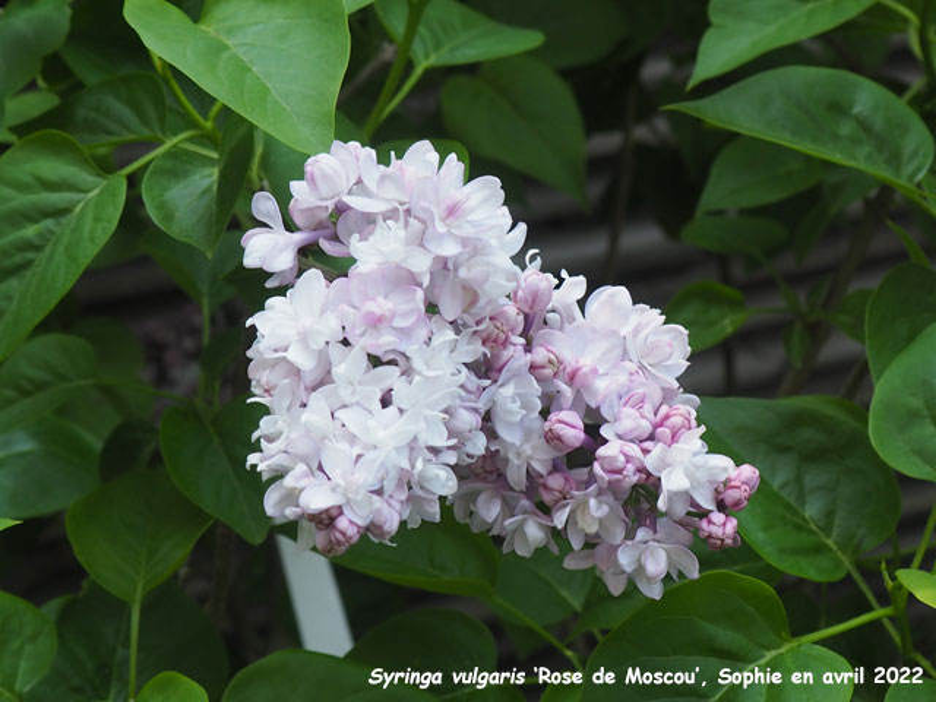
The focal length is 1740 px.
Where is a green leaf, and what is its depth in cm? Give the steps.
Position in the image: (816, 107)
Endpoints: (670, 107), (930, 145)
Span in the image = √((930 − 670)² + (145 − 107)²) = 263 px
Physical span ≈ 6.8 cm
Depth = focal length × physical span / span in the image = 1740 × 6.8 / 263 = 45.0 cm
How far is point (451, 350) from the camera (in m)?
0.331
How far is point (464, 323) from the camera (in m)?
0.338
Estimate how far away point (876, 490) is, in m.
0.422
